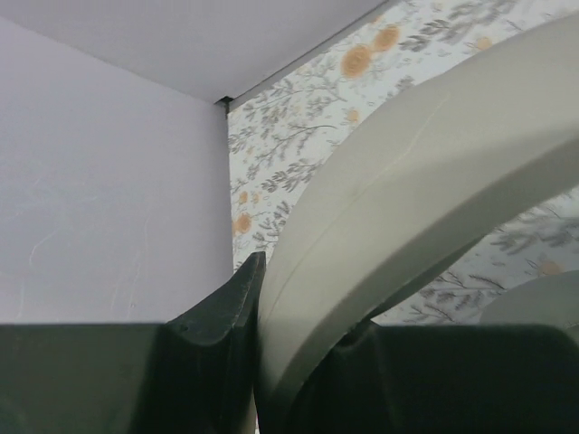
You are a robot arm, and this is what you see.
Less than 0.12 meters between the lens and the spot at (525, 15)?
No.
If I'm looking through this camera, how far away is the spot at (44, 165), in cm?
40.5 centimeters.
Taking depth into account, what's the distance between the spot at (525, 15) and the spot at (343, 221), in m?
0.340 meters.
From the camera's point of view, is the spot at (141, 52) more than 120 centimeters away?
No.
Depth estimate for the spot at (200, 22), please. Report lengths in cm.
43.6 centimeters.
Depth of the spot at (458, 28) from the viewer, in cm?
33.1 centimeters.
